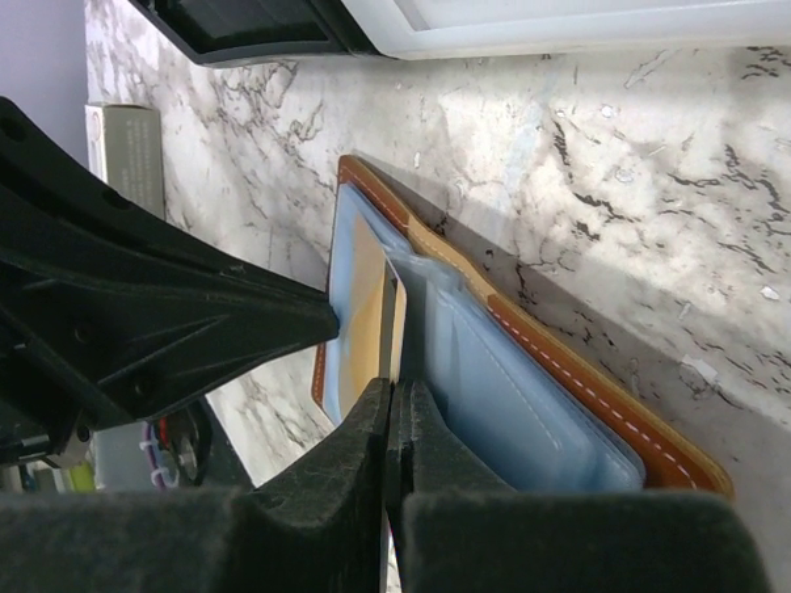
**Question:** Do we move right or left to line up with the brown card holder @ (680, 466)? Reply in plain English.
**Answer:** Compared with the jaws, the brown card holder @ (680, 466) is off to the right.

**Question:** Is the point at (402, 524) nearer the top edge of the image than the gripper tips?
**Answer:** No.

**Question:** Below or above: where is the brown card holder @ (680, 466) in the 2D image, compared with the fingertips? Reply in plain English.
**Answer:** In the 2D image, the brown card holder @ (680, 466) is below the fingertips.

